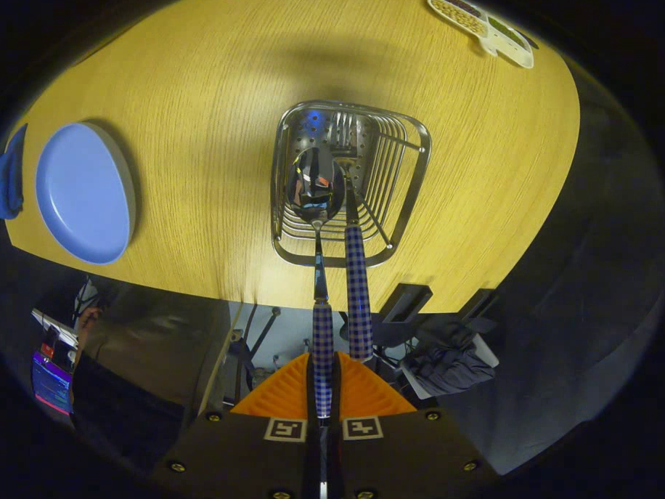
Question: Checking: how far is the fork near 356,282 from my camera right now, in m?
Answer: Approx. 0.141 meters

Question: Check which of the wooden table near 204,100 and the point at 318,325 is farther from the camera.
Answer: The wooden table near 204,100

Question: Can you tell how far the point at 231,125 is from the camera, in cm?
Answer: Approx. 17.1 centimeters

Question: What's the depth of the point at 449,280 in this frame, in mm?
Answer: Approx. 340 millimeters

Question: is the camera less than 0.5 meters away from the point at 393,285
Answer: Yes

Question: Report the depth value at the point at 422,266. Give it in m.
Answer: Approx. 0.313 meters

